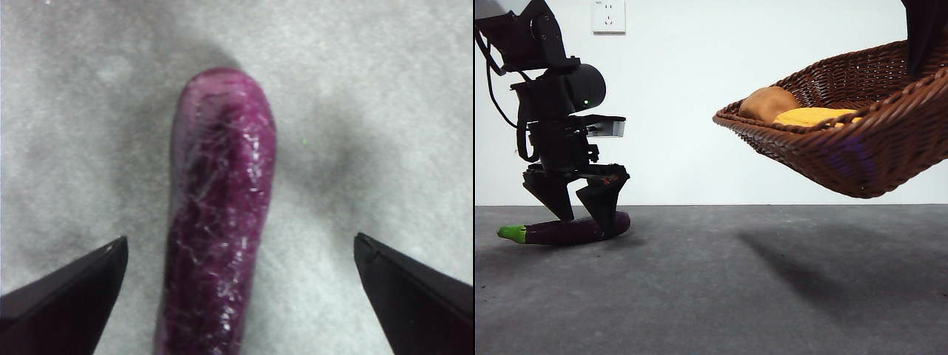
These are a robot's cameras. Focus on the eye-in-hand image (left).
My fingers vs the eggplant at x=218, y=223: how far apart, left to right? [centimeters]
0.8 cm left
